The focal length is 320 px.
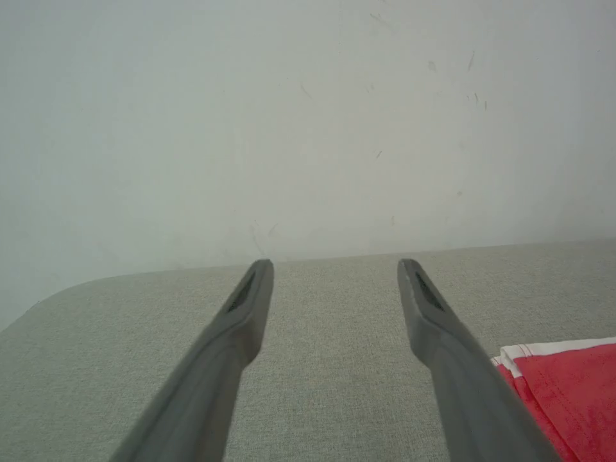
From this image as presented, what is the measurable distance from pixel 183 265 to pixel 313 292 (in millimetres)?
347

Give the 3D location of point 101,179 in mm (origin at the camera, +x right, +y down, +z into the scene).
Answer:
(-330, -82, 537)

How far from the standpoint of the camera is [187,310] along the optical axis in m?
0.367

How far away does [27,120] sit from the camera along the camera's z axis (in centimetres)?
49.2

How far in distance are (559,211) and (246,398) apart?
646mm

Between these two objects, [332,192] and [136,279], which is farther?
[332,192]

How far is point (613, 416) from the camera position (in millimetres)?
157

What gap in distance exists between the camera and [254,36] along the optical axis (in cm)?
43.3

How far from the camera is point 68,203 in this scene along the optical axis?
0.558 m

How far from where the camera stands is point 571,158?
0.508 metres

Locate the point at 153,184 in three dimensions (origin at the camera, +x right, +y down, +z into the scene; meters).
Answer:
(-0.251, -0.076, 0.541)

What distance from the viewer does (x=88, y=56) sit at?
449 mm

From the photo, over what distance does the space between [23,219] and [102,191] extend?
0.156 m

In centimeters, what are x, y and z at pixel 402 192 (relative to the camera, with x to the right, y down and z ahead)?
(16.7, -6.8, 54.4)

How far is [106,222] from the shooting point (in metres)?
0.575

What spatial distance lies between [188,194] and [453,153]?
17.78 inches

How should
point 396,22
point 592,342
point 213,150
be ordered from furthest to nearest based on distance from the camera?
point 213,150
point 396,22
point 592,342

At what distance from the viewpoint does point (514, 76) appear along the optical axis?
44.7 cm

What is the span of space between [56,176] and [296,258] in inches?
16.07

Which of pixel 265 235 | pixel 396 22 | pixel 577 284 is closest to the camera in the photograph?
pixel 577 284

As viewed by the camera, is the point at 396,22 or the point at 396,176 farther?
the point at 396,176

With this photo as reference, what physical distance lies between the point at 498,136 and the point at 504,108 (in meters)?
0.046

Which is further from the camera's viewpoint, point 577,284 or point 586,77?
point 586,77
